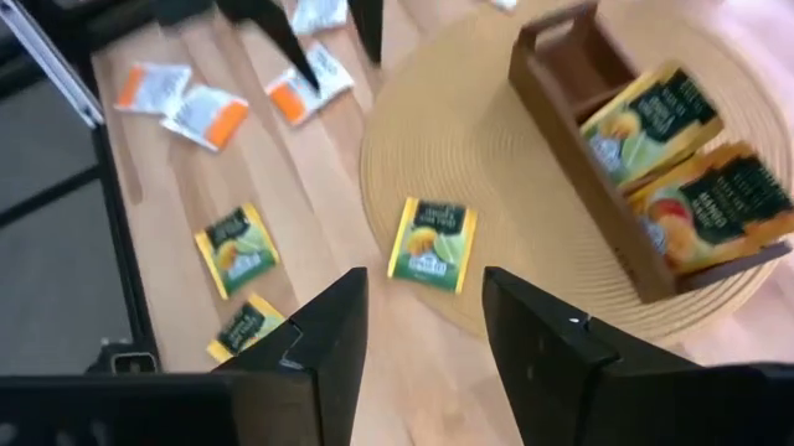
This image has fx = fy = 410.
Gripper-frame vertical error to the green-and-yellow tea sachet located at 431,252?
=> Down: 9.5 cm.
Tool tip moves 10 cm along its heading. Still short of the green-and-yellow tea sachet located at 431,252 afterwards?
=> Yep.
